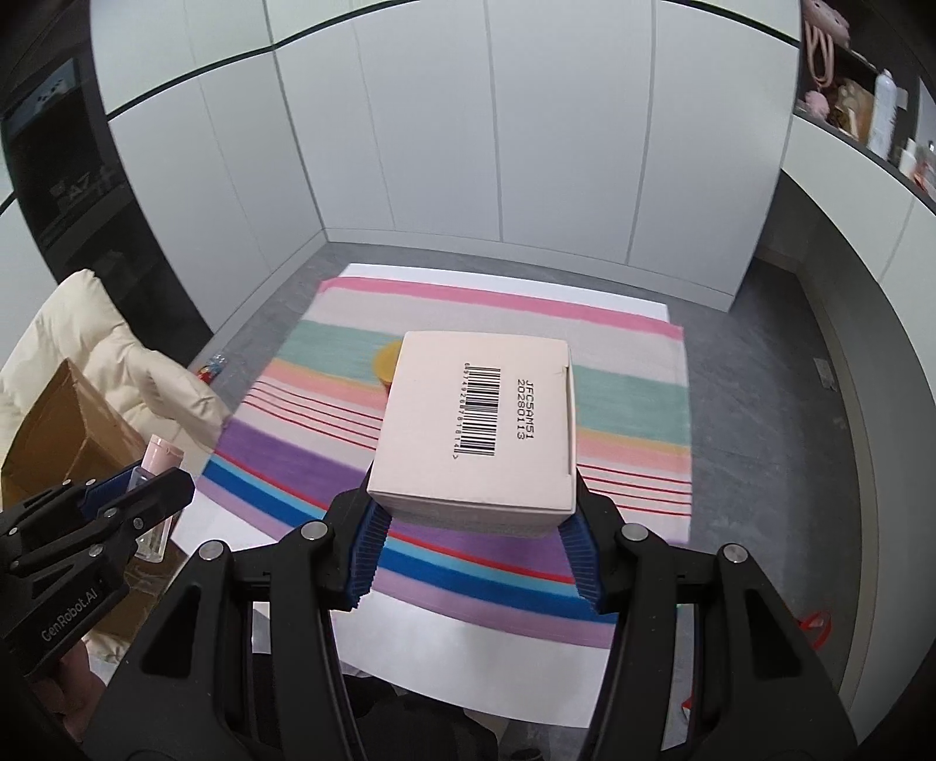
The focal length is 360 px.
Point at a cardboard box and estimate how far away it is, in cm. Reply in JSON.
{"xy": [475, 448], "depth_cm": 8.8}
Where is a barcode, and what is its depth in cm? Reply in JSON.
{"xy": [479, 381], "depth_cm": 9.8}
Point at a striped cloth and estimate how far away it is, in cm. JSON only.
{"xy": [300, 439], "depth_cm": 38.5}
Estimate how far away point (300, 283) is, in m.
1.402
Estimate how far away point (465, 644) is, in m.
0.241
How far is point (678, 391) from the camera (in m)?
0.382
